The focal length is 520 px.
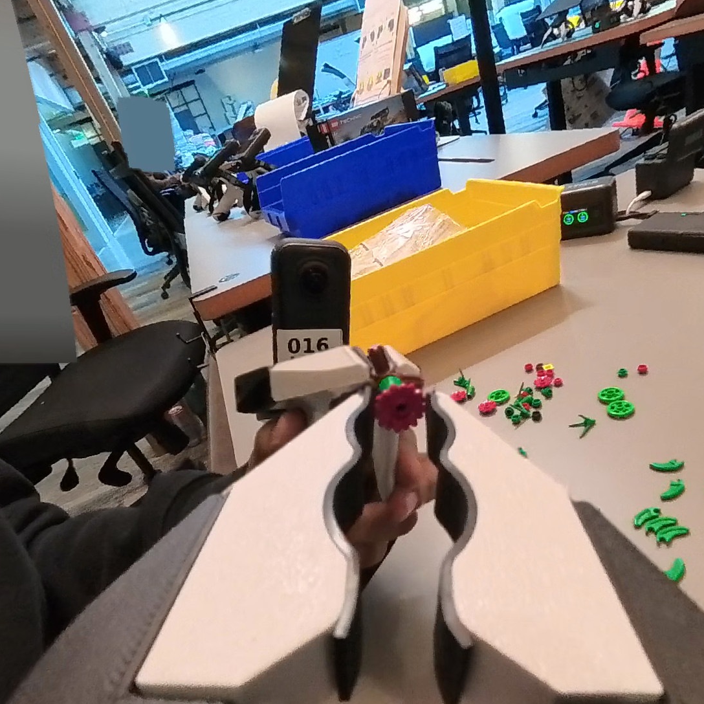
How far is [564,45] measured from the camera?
8.042 ft

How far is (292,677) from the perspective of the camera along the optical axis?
0.201 feet

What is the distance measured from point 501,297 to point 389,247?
15.5 cm

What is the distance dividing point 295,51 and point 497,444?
8.955 feet

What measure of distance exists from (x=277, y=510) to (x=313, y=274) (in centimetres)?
23.3

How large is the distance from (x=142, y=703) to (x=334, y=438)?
0.197ft

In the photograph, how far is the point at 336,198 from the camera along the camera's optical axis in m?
0.908

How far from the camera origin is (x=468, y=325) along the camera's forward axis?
58.3 cm

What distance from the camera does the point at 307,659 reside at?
0.205 ft

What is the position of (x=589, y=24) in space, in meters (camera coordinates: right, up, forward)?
(1.064, 1.404, 2.481)

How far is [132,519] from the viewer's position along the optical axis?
326mm

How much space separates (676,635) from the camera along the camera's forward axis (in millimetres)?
60

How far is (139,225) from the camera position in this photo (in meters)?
4.414

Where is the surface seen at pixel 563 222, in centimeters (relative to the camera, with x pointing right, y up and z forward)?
(28.5, 16.5, 70.8)
